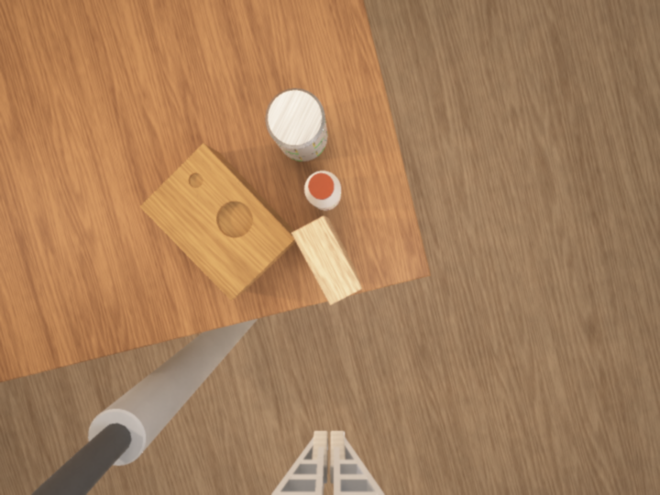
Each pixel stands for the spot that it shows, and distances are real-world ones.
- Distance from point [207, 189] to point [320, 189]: 7 inches
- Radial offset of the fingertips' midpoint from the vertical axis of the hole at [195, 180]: 9 inches
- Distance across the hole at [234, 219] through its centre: 2 inches
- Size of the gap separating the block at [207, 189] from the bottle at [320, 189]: 2 inches
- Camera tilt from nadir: 4°
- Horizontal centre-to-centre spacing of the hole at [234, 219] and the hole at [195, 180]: 3 inches
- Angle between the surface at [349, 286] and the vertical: 90°
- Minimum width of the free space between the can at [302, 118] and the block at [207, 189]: 3 inches
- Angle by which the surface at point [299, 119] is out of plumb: 90°
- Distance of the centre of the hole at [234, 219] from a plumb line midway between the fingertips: 6 inches
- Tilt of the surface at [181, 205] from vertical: 90°
